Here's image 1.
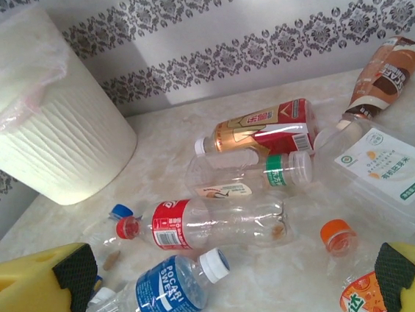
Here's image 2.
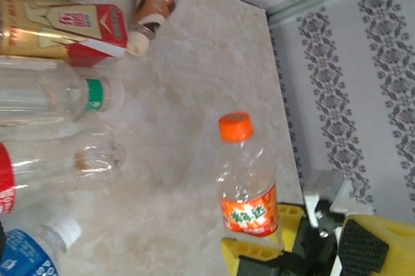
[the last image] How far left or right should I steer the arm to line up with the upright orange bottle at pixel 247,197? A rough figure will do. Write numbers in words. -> Right by seven centimetres
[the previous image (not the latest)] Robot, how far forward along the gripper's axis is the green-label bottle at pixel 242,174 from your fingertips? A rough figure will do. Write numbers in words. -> Twenty-five centimetres
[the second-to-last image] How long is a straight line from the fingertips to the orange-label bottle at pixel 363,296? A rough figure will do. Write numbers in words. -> Seventeen centimetres
